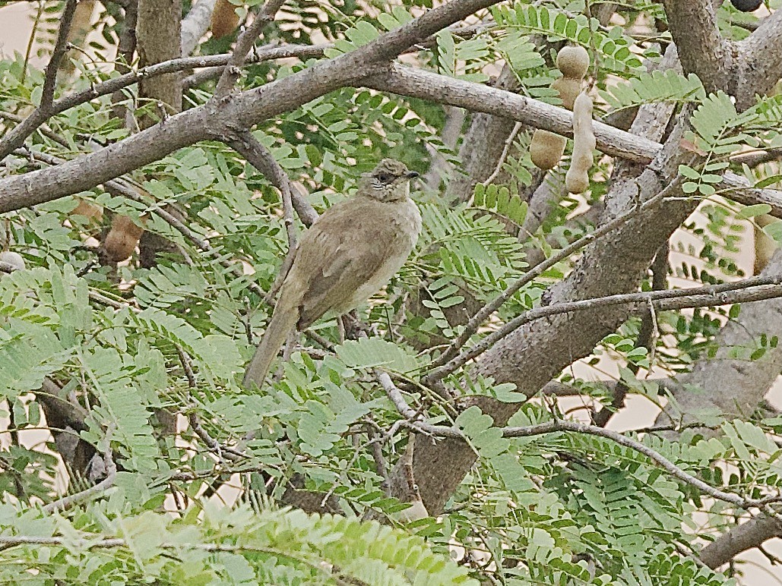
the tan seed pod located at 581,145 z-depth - 1084 mm
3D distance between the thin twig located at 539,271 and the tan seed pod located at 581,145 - 105 mm
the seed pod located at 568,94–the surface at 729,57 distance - 122 mm
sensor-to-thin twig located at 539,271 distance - 1032 mm
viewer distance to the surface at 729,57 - 1122 mm
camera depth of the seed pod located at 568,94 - 1178 mm
